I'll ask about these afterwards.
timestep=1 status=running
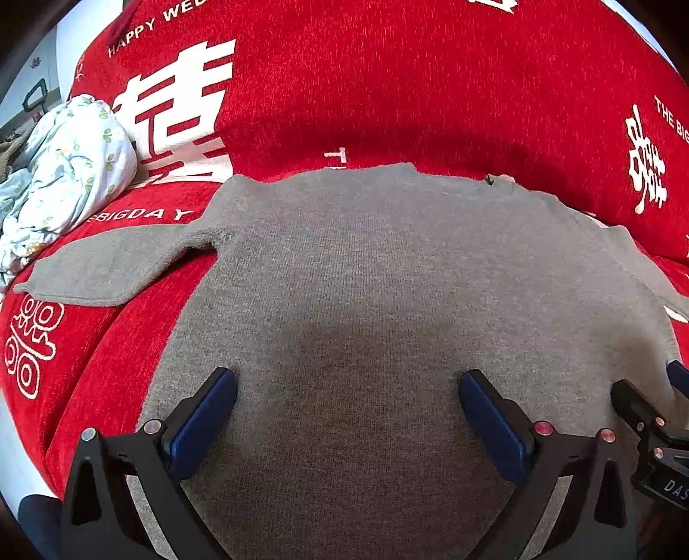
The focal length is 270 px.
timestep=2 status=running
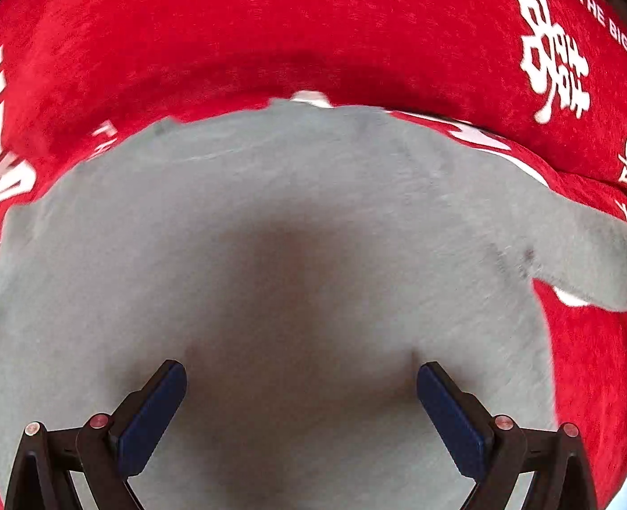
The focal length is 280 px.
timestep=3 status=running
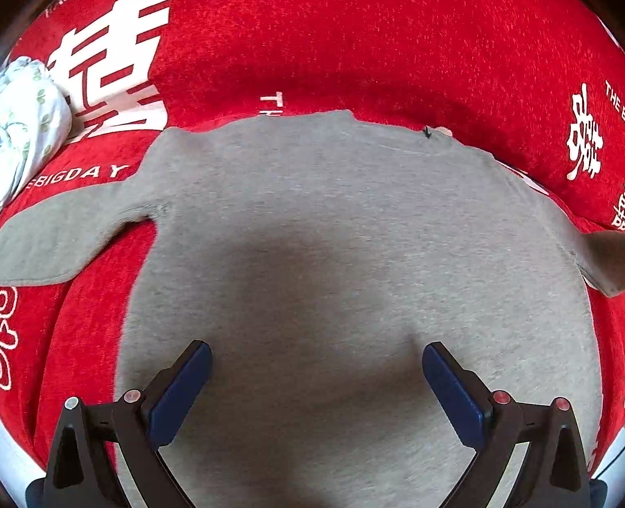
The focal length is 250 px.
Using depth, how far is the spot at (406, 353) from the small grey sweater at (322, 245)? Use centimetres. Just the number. 7.9
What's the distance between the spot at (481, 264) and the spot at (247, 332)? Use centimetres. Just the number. 16.4
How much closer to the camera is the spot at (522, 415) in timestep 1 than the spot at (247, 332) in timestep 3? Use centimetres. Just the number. 4.9
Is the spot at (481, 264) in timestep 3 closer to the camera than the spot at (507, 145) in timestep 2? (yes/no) yes
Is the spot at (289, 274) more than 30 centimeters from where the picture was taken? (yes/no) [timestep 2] no
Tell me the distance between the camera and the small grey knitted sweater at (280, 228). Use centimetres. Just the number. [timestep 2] 15.3
